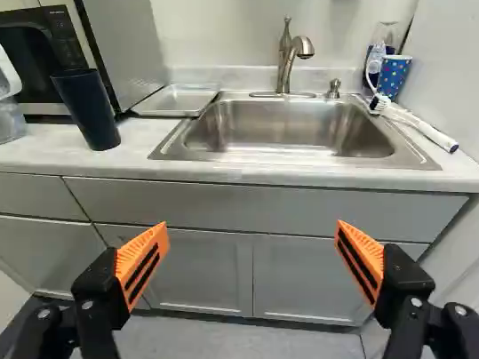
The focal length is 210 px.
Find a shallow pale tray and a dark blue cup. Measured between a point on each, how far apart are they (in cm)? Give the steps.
Shallow pale tray: at (175, 99), depth ≈ 76.9 cm
Dark blue cup: at (88, 109), depth ≈ 41.7 cm
Gap across the image ≈ 16.5 cm
Depth gap = 76.9 - 41.7 = 35.2 cm
Total distance = √(gap across the image² + depth gap²) = √(16.5² + 35.2²) = 38.9 cm
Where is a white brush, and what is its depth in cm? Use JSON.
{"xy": [419, 123], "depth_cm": 52.1}
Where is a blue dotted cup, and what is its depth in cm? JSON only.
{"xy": [393, 75], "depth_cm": 63.7}
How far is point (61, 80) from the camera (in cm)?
37.5
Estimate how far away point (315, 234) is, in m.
0.488
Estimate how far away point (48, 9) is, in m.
0.423
